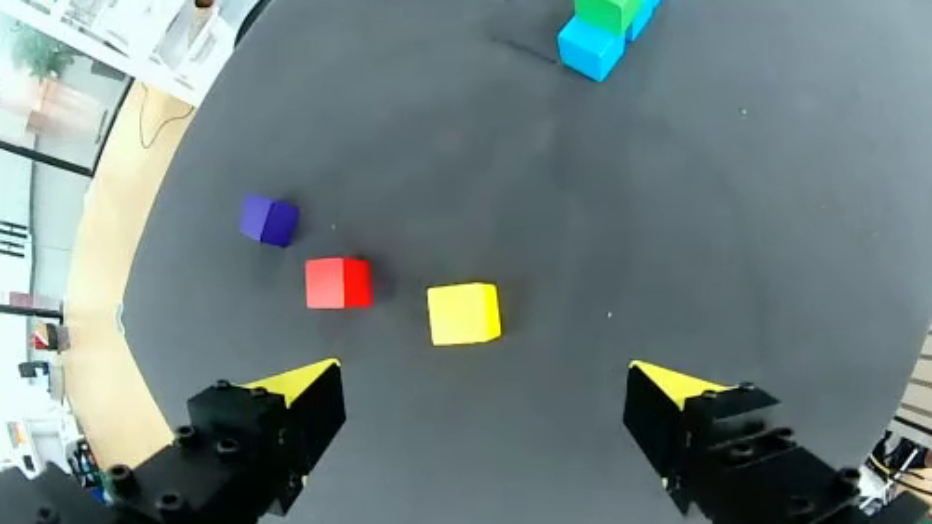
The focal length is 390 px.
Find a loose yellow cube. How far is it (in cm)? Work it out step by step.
Location: (464, 314)
Opposite edges: (461, 285), (467, 344)
Apparent size = sqrt((467 - 461)**2 + (344 - 285)**2) = 59 px
Physical size ~ 3.0 cm
Depth = focal length * physical size / apparent size = 390 * 3.0 / 59 = 19.8 cm
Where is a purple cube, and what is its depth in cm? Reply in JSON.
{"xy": [265, 218], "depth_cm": 24.2}
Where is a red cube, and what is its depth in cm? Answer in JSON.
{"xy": [335, 283], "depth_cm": 21.6}
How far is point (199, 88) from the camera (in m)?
1.148
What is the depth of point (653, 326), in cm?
19.4
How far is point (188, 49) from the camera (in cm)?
103.6
